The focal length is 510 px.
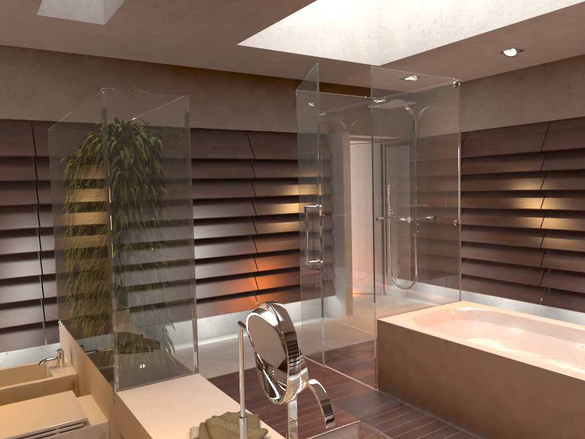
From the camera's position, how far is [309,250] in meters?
3.74

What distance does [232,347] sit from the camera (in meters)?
4.52

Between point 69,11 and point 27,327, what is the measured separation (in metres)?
2.46

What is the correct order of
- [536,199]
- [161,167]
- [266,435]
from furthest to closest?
[536,199] > [161,167] > [266,435]

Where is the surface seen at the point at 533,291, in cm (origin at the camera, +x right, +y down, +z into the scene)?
(244, 73, 513)

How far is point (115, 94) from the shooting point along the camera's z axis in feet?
6.49

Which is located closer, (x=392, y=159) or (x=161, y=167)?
(x=161, y=167)

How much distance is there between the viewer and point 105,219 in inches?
79.0

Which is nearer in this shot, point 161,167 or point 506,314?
point 161,167

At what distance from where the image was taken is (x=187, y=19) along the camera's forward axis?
3.23 meters

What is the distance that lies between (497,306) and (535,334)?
2423 millimetres

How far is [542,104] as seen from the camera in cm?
497

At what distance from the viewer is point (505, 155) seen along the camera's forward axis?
5.35 meters

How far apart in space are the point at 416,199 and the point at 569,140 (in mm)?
2088

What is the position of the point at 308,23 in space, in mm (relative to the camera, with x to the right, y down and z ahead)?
(130, -1613, 4177)

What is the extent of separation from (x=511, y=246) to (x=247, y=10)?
3761mm

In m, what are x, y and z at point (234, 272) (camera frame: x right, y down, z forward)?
(-0.57, 0.52, 5.00)

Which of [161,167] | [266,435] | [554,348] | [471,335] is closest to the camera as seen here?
[266,435]

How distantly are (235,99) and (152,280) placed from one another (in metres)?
3.26

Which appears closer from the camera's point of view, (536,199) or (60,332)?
(60,332)

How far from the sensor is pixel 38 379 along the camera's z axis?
2939 millimetres

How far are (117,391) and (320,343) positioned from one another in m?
1.65

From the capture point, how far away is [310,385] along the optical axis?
1143 millimetres
